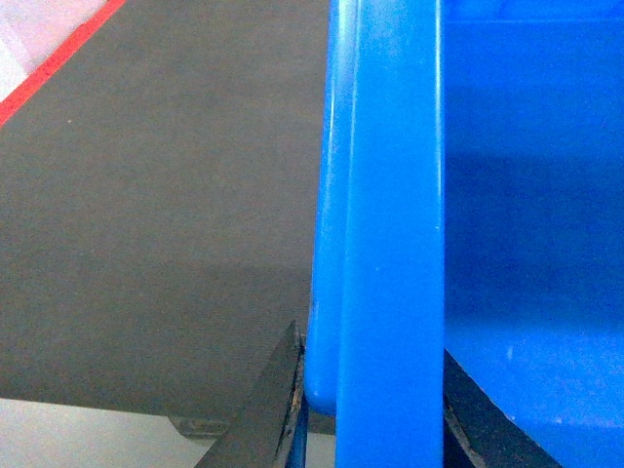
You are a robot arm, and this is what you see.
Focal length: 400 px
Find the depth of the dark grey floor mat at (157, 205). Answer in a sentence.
The depth is 437 millimeters.

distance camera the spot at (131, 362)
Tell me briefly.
Depth: 332 millimeters.

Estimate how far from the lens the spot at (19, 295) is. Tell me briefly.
Close to 380 millimeters.

